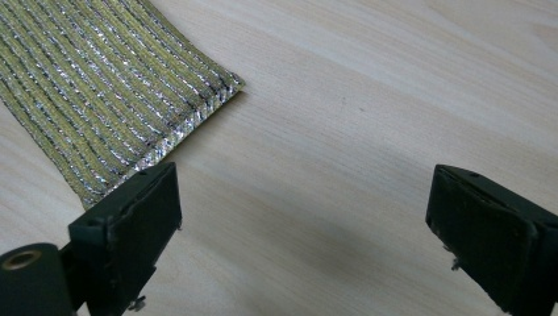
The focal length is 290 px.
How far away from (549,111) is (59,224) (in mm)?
255

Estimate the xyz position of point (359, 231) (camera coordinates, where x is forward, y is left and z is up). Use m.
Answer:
(0.137, -0.039, -0.035)

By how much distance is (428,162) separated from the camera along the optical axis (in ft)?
0.47

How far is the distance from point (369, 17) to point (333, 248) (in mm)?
127

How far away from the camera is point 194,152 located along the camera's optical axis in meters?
0.15

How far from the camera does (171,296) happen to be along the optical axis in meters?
0.13

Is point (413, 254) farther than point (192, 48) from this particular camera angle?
No

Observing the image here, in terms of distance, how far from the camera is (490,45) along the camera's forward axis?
0.16 metres

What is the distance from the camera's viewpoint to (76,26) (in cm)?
15.6

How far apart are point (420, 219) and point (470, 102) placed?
6.9cm

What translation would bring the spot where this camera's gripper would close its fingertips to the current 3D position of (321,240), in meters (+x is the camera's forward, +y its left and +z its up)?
(0.024, -0.012, -0.031)

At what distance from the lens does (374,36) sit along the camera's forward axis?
15.8cm

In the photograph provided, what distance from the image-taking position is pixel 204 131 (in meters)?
0.15

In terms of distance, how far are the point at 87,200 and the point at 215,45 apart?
0.10 m

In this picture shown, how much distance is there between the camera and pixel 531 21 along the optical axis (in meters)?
0.16

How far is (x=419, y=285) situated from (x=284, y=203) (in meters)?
0.07

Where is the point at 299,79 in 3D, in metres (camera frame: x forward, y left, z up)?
(0.153, -0.012, 0.042)

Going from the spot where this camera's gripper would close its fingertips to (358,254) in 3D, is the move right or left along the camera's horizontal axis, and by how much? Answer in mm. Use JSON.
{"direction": "right", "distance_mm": 29}

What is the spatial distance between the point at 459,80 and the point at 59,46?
216 millimetres

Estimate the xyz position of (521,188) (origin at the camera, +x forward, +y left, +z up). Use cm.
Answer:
(14.0, -12.0, -1.5)

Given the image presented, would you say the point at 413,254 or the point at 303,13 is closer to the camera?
the point at 413,254

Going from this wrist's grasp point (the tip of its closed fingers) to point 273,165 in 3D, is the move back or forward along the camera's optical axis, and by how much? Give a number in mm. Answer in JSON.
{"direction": "forward", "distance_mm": 31}

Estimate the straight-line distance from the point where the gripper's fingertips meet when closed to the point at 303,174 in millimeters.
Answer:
31

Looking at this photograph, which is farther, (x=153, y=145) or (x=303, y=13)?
(x=303, y=13)

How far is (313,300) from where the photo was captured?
130mm
